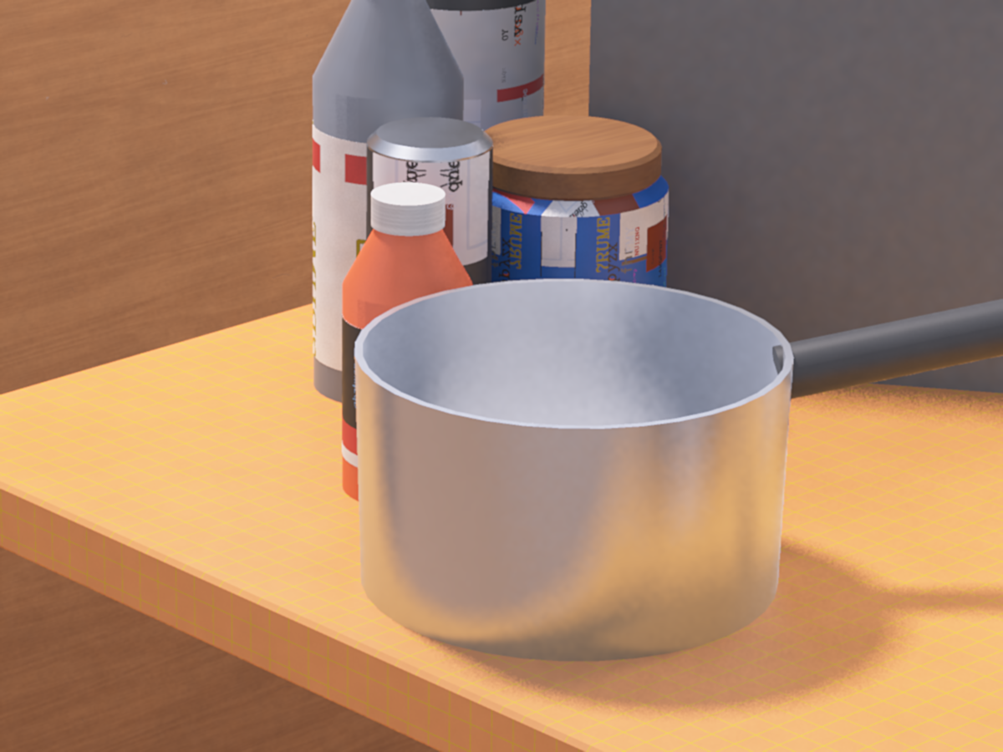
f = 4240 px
What's the distance from my viewpoint to the pot near (595, 496)? No need to be exact. 1.6 metres
Work out whether pixel (890, 214) or pixel (697, 619) is the more distant one. Pixel (890, 214)
How far away from the viewer does pixel (537, 510) sit? No need to be exact. 1.6 metres
Of pixel (757, 658) and pixel (881, 297), which has the smaller depth? Pixel (757, 658)
Which has the larger distance to the camera, pixel (250, 239) or pixel (682, 456)? Pixel (250, 239)
If I drew a straight line from pixel (250, 239) to the pot near (595, 496), how long would it be? No need to be exact. 0.8 metres
What is the true 3D distance from pixel (881, 297) to pixel (697, 619)? No need to be exact. 0.3 metres
